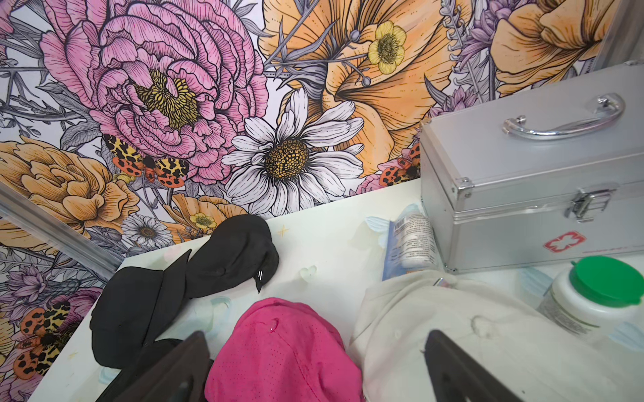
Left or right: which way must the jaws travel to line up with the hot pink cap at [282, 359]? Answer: Left, I think.
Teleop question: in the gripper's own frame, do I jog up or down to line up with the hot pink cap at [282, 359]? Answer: It's down in the gripper's frame.
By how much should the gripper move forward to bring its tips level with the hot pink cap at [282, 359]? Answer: The hot pink cap at [282, 359]: 9.1 cm.
